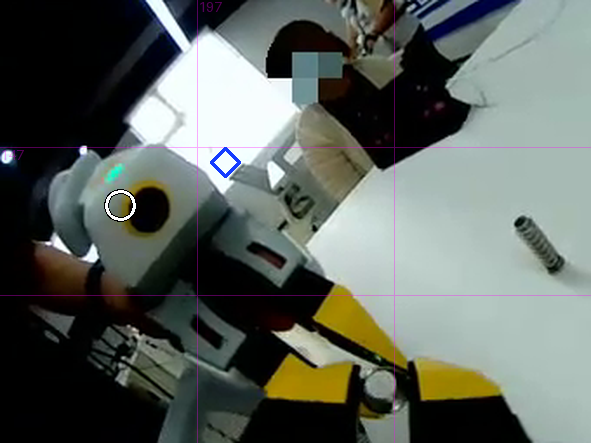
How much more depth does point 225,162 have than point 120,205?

By about 4356 mm.

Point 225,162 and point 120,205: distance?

About 4489 mm.

